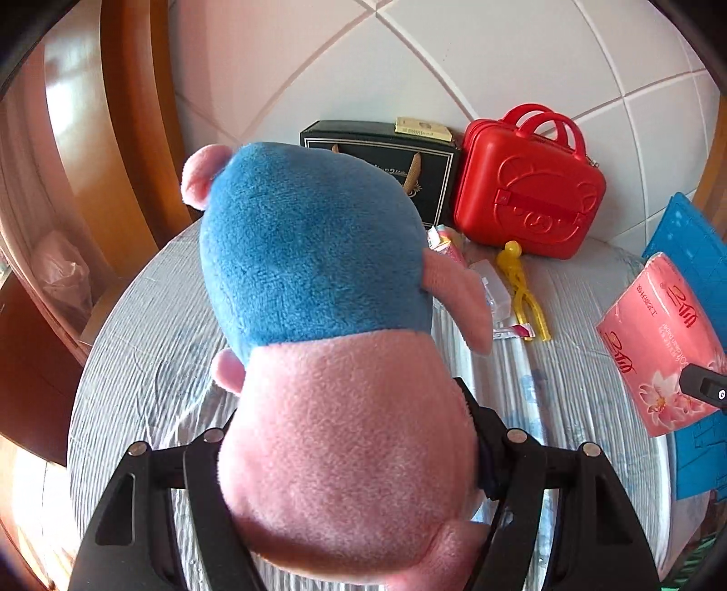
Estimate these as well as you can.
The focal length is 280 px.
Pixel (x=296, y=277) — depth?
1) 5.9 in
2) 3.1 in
2
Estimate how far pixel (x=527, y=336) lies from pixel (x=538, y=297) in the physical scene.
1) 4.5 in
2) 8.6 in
1
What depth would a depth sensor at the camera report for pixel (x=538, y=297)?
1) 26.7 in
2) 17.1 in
2
